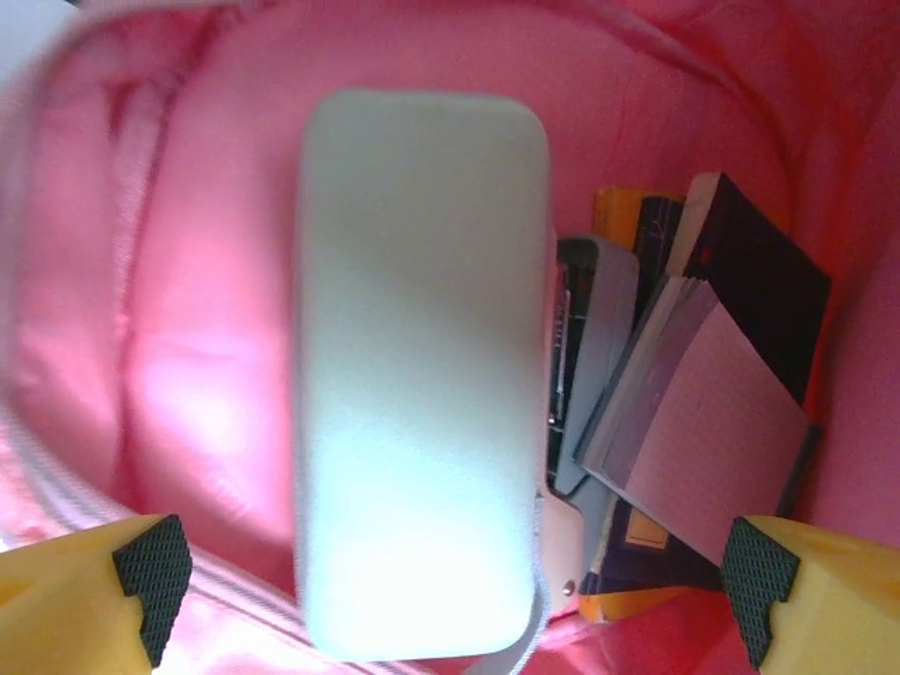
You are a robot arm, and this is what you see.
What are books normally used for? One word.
Reading
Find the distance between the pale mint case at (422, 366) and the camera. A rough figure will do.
158 mm
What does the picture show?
A pale rounded case and several small books or notebooks lie inside a pink fabric bag, with yellow gripper fingers at the lower edges.
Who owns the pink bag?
I can't tell who owns it from the photo.
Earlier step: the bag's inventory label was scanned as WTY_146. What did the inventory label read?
The inventory label read WTY_146.
